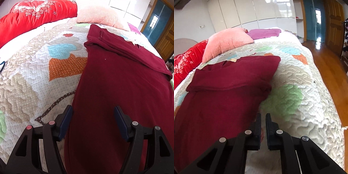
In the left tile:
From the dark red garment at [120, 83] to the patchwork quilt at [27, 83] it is 19.8 centimeters.
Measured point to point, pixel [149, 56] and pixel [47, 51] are 40.3 centimeters apart.
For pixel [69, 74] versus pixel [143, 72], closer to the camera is pixel [69, 74].
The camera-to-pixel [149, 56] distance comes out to 27.0 centimeters.
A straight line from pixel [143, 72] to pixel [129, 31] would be 48.5 centimeters long.
